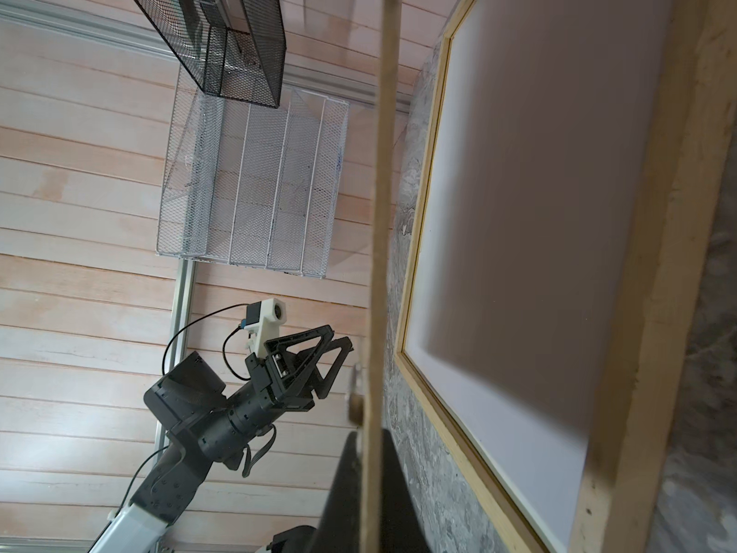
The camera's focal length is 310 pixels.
Query: Quick sanity check: the spot at pixel (371, 38) more than 25 cm out from the camera?
(1) No (2) Yes
Result: (2)
Query: Which one is less deep in the scene, the spot at pixel (645, 215) or the spot at pixel (273, 332)?
(1) the spot at pixel (273, 332) (2) the spot at pixel (645, 215)
Result: (2)
Query: Range to the spot at pixel (68, 412)?
(1) 36 cm (2) 127 cm (3) 67 cm (4) 19 cm
Result: (3)
Query: What's the distance between the spot at pixel (549, 515) and the spot at pixel (393, 363)?
(1) 35 cm (2) 20 cm (3) 60 cm (4) 102 cm
Result: (1)
Query: Depth of the spot at pixel (727, 404) from the viewer?
(1) 11 cm (2) 7 cm
Result: (1)
